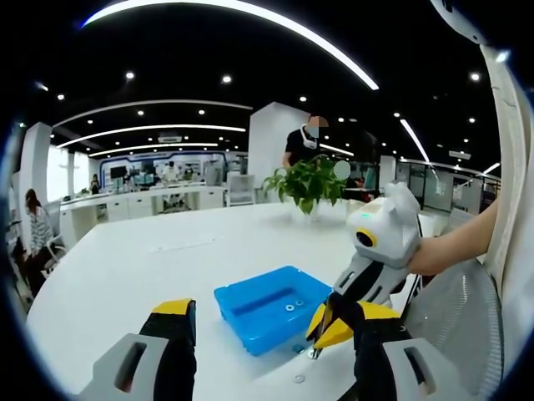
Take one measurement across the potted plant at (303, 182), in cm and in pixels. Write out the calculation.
Actual size ≈ 22.0 cm
Edge pixels: (296, 163), (314, 209)
Apparent size = sqrt((314 - 296)^2 + (209 - 163)^2) = 49 px
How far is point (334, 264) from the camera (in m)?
0.460
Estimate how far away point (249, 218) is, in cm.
93.1
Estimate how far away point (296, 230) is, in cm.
75.7
